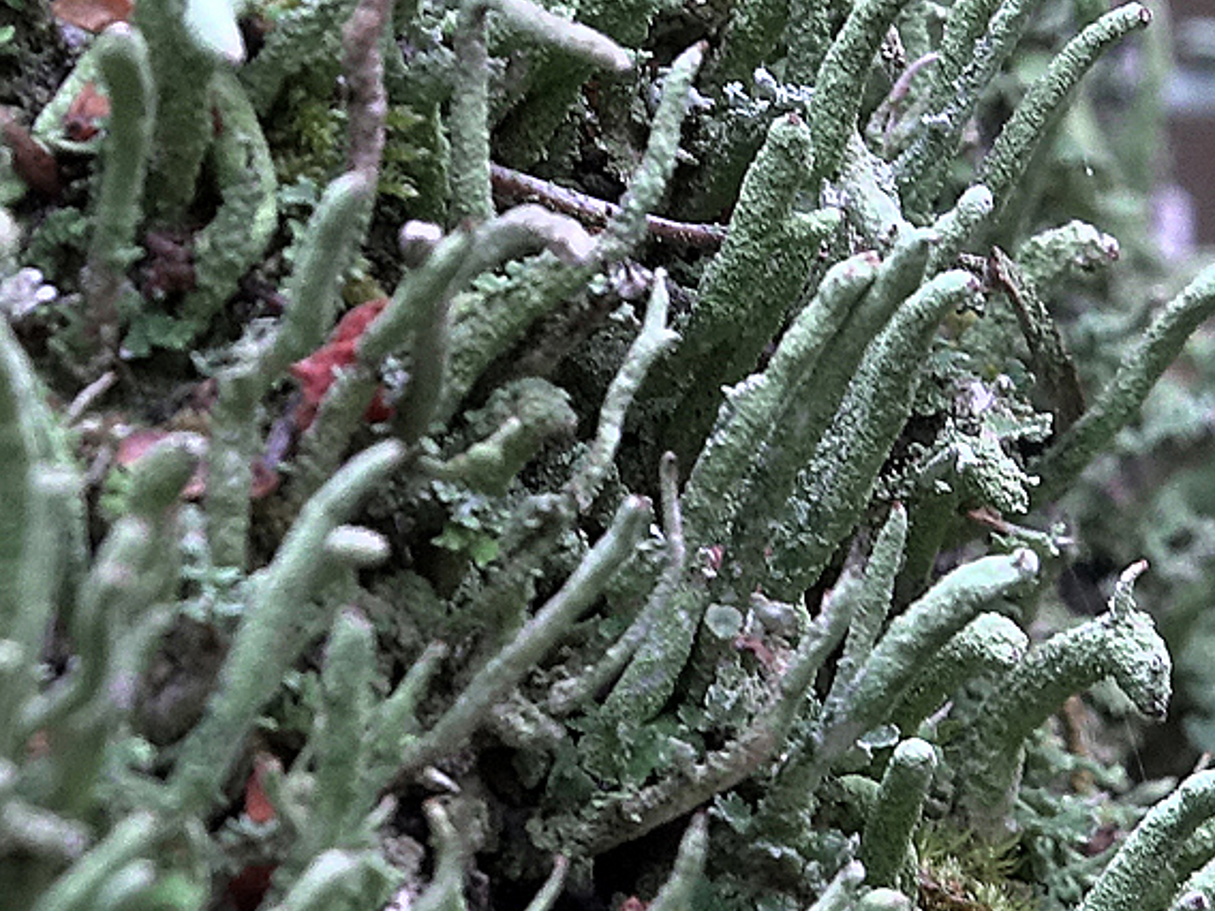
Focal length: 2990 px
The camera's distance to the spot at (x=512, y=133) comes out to 12.9 cm.
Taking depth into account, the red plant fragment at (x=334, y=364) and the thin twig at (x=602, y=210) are 1.6 cm apart.
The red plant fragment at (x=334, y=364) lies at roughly 11.6 cm from the camera.
